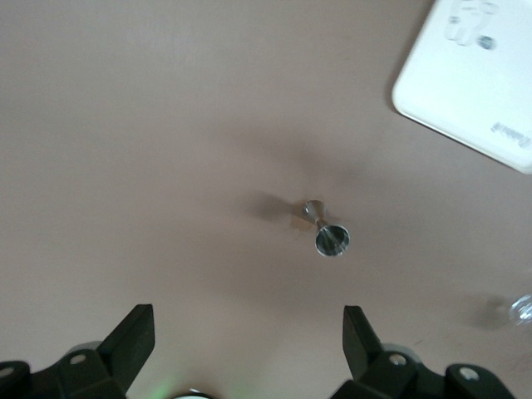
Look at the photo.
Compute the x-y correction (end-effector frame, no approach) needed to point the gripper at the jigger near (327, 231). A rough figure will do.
right by 9 cm / up by 0 cm
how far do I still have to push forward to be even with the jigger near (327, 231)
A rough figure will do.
26 cm
